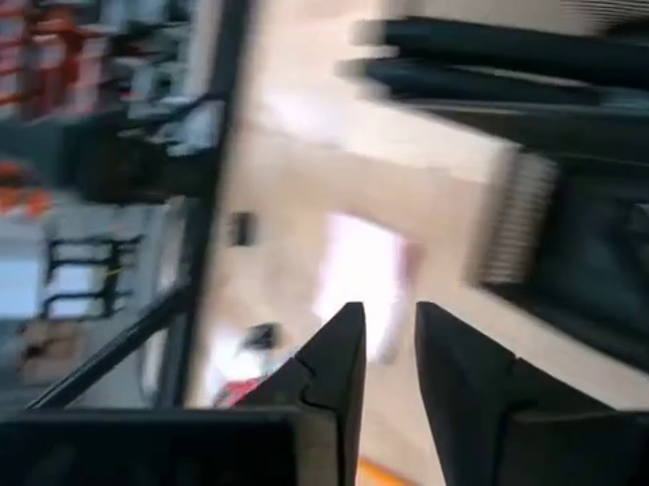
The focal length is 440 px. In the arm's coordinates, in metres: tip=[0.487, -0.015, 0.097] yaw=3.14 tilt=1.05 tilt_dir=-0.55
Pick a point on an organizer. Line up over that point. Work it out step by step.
Organizer: at (642, 257)
Spot straight below the gripper: (587, 312)
Error right in the image ≈ 0.019 m
Error up in the image ≈ 0.019 m
Image right, in the arm's axes = (cos(yaw), sin(yaw)) = (cos(3.14), sin(3.14)) = (-1.000, 0.002)
Image up, in the arm's axes = (-sin(yaw), cos(yaw)) = (-0.002, -1.000)
Move = error right × image right + error up × image up = 0.019 × (-1.000, 0.002) + 0.019 × (-0.002, -1.000) = (-0.019, -0.019) m
Target = tip + move = (0.487, -0.015) + (-0.019, -0.019) = (0.468, -0.034) m
Distance to move = √((-0.019)² + (-0.019)²) = 0.027 m
Lined up before the move (within 0.02 m)? 0.027 ≥ 0.02, so no
